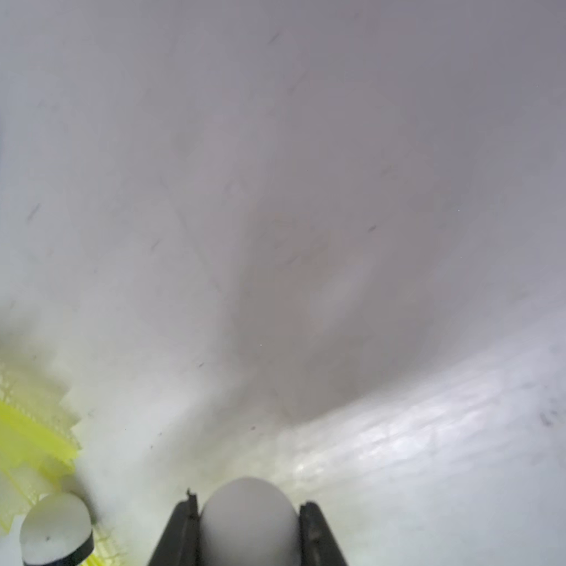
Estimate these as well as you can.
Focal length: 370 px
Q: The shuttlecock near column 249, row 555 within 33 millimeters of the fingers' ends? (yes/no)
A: yes
